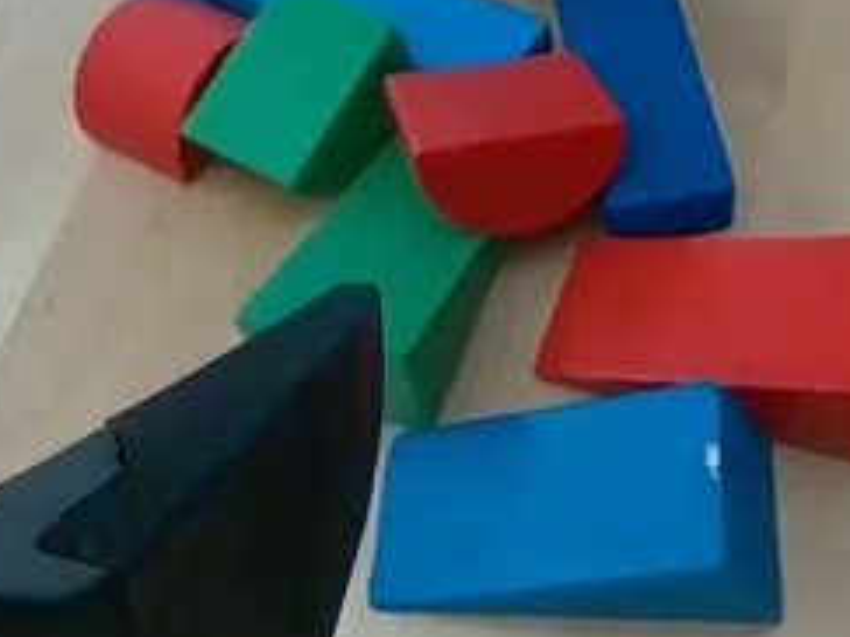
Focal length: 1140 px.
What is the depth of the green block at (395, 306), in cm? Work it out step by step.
Actual size ~ 3.5 cm
Edge pixels: (313, 232), (459, 363)
Size in the image = sqrt((459 - 313)**2 + (363 - 232)**2) = 196 px
Distance = focal length * actual size / size in the image = 1140 * 3.5 / 196 = 20.4 cm
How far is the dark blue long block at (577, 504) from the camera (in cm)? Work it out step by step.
Actual size ~ 3.0 cm
Edge pixels: (577, 404), (577, 614)
Size in the image = 614 - 404 = 210 px
Distance = focal length * actual size / size in the image = 1140 * 3.0 / 210 = 16.3 cm
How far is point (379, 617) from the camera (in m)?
0.176
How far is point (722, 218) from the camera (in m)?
0.211
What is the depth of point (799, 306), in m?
0.183
